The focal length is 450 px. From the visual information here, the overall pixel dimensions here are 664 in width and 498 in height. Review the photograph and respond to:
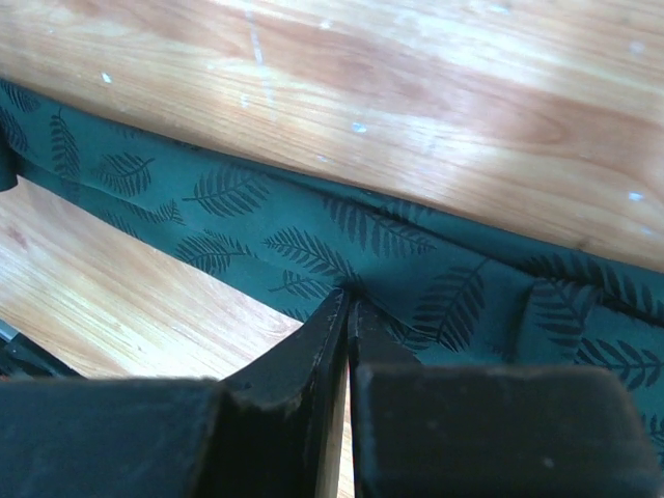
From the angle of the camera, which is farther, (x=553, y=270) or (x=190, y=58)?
(x=190, y=58)

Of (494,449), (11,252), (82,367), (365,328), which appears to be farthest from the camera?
(82,367)

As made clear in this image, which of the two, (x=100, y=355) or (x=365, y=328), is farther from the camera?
(x=100, y=355)

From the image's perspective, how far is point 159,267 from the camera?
0.211m

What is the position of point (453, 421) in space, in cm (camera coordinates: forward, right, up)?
(3.1, 0.9, -1.2)

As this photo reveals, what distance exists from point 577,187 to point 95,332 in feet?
0.932

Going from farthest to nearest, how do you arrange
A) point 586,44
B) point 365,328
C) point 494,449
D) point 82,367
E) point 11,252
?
point 82,367, point 11,252, point 365,328, point 586,44, point 494,449

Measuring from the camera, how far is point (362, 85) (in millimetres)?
115

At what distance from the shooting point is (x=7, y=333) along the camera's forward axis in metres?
0.385

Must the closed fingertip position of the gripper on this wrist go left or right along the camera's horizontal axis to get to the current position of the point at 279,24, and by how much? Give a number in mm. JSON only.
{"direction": "left", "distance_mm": 20}

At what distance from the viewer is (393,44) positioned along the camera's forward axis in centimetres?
10.6

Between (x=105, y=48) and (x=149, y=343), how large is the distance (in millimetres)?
156

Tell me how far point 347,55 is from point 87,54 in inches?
4.25

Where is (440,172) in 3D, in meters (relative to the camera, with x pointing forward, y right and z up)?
(0.115, 0.029, 0.020)

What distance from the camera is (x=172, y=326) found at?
23.1 centimetres

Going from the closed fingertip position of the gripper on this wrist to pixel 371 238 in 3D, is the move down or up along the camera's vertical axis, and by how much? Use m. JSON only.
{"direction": "up", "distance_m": 0.020}

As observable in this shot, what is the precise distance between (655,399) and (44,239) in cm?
29.0

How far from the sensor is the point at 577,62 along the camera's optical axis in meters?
0.087

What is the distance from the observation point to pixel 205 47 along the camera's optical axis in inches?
5.36

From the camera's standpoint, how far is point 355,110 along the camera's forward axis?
4.70 inches

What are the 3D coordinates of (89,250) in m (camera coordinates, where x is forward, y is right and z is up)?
(0.238, -0.124, -0.001)

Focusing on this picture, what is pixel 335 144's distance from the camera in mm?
128

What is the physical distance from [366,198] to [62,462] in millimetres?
106

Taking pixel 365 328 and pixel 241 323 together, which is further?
pixel 241 323

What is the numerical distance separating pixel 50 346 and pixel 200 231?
0.816ft

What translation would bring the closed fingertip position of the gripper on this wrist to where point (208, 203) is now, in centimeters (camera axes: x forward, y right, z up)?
(0.8, -4.8, 3.3)

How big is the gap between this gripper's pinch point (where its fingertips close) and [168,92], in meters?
0.093
